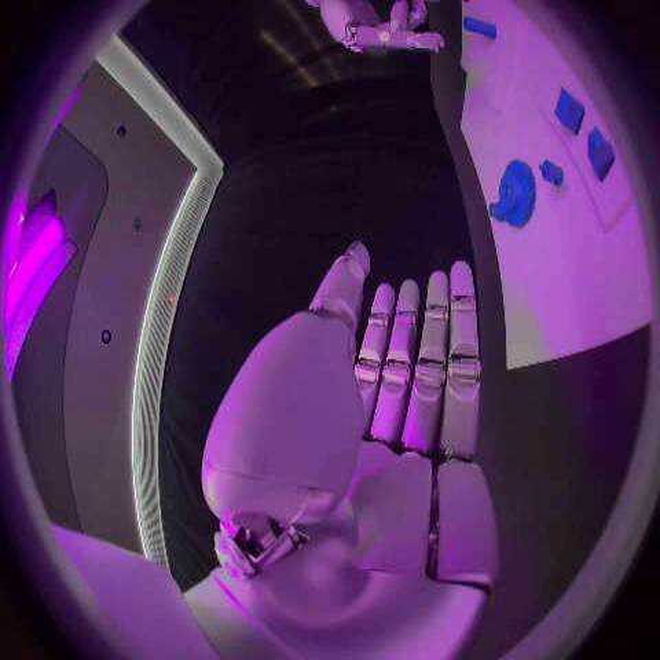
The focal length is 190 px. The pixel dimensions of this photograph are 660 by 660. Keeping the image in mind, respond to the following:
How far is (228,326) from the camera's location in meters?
0.895

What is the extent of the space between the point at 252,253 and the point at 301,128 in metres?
0.817

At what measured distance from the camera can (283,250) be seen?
33.01 inches

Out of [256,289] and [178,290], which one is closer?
[256,289]

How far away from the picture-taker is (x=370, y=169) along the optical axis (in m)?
0.756

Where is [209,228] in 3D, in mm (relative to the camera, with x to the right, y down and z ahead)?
(-970, -634, 1185)

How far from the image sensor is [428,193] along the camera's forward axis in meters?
0.636

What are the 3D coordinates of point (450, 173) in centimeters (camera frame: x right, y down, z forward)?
(52.3, -55.3, 60.9)

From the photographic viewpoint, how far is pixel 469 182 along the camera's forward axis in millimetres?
250

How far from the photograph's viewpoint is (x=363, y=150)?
0.794 m

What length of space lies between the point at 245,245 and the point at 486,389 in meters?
1.145

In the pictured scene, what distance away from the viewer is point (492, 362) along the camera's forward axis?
21.5 centimetres

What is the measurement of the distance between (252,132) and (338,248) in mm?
1231

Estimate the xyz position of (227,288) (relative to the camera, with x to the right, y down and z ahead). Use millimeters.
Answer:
(-604, -190, 951)

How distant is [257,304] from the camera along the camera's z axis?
840 millimetres

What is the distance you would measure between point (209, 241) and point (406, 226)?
4.343ft

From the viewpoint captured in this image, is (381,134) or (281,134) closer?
(381,134)

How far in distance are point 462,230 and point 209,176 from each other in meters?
1.945

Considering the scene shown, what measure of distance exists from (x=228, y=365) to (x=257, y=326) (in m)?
0.244

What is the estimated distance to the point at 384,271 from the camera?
2.148ft
